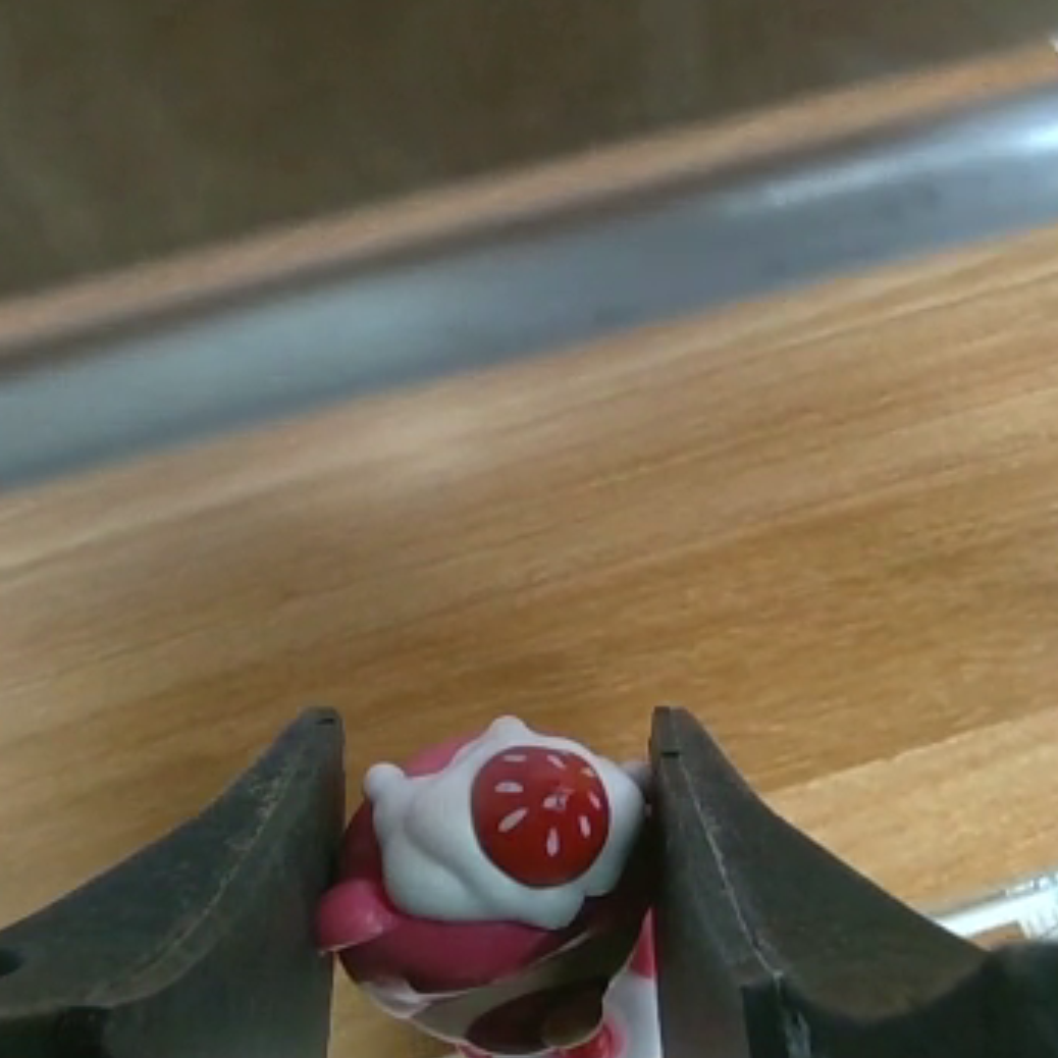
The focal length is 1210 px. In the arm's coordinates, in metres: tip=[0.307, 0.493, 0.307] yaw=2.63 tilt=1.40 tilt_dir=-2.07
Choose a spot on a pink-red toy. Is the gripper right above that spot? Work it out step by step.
Pink-red toy: at (490, 830)
Going straight down, the gripper lands at: (524, 825)
Offset right in the image ≈ 0.001 m
Offset up in the image ≈ -0.020 m
Image right, in the arm's axes = (cos(yaw), sin(yaw)) = (cos(2.63), sin(2.63)) = (-0.872, 0.490)
Image up, in the arm's axes = (-sin(yaw), cos(yaw)) = (-0.490, -0.872)
Move = offset right * image right + offset up * image up = 0.001 * (-0.872, 0.490) + (-0.020) * (-0.490, -0.872) = (0.009, 0.018) m
Target = tip + move = (0.307, 0.493) + (0.009, 0.018) = (0.316, 0.511) m
Length of the move = sqrt(0.009^2 + 0.018^2) = 0.02012 m
Lined up (within 0.02 m)? 0.02012 >= 0.02, so no
